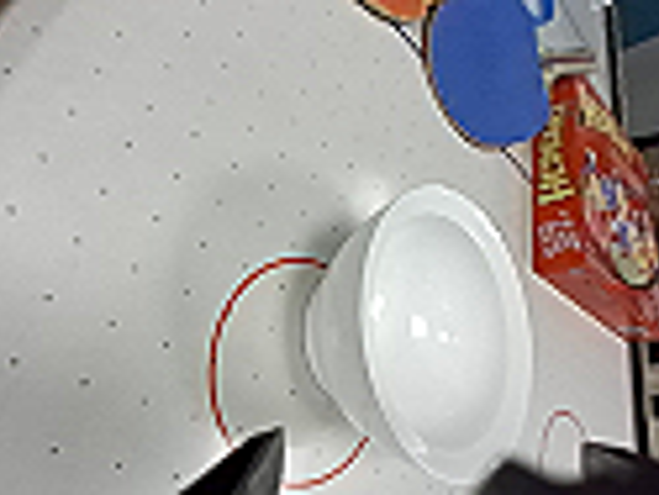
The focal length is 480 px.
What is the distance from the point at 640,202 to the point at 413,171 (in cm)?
43.1

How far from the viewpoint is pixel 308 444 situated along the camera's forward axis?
25.9 centimetres

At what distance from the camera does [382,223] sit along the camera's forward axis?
0.21 metres

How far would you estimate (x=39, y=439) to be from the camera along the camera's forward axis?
0.18m

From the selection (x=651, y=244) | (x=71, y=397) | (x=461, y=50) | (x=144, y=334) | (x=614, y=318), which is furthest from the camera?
(x=651, y=244)

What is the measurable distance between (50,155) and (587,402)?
55.3 cm

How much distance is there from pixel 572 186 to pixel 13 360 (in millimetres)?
491

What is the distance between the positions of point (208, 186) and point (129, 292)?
66mm

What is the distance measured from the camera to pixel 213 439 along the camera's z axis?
0.23m

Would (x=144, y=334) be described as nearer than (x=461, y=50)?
Yes

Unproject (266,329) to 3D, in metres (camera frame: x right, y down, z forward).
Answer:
(-0.033, 0.043, 0.254)

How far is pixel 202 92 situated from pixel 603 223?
44.5 cm

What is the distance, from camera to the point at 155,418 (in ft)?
0.69

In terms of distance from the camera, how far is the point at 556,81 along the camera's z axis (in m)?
0.55

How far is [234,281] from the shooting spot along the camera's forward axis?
0.25 meters

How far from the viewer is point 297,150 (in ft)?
0.97

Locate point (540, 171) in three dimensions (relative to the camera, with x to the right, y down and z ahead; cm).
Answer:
(23.4, -8.5, 52.1)

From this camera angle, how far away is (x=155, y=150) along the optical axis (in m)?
0.23

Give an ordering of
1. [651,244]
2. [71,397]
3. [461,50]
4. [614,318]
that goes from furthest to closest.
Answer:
[651,244]
[614,318]
[461,50]
[71,397]

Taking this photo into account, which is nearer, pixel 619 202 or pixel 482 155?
pixel 482 155

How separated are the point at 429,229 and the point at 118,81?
0.572ft

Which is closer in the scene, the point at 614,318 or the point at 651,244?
the point at 614,318

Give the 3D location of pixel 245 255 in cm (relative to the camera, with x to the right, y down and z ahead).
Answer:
(-4.4, 0.4, 25.4)
